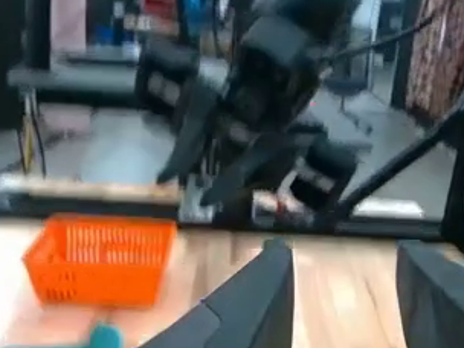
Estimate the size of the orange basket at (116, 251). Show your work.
True span ≈ 16.1 cm
Opposite edges: (23, 257), (165, 264)
Span in pixels = √((165 - 23)² + (264 - 257)²) = 142 px
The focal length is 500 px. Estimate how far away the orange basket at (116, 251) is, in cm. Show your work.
Depth = focal length · true span / span in pixels = 500 · 16.1 / 142 = 56.7 cm
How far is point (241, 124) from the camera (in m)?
0.379
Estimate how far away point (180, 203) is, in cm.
81.7
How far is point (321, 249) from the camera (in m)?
0.741
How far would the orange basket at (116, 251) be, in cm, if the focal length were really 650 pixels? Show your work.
Depth = focal length · true span / span in pixels = 650 · 16.1 / 142 = 73.7 cm
